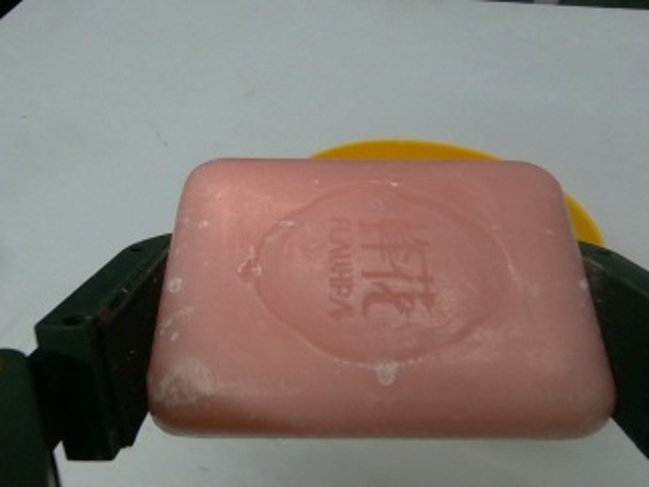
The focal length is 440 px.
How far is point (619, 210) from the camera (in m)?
0.210
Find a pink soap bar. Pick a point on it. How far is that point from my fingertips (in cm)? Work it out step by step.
Where the fingertips would meet: pixel (360, 269), depth: about 11.2 cm
Pink soap bar: pixel (378, 313), depth: about 7.0 cm
Forward = object depth - fingertip depth = 7.0 - 11.2 = -4.2 cm
Right of the fingertips: about -0.1 cm
Down from the fingertips: about 0.5 cm
Distance = sqrt(forward^2 + right^2 + down^2) = sqrt((-4.2)^2 + (-0.1)^2 + 0.5^2) = 4.2 cm
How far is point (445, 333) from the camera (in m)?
0.069
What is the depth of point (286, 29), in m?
0.349
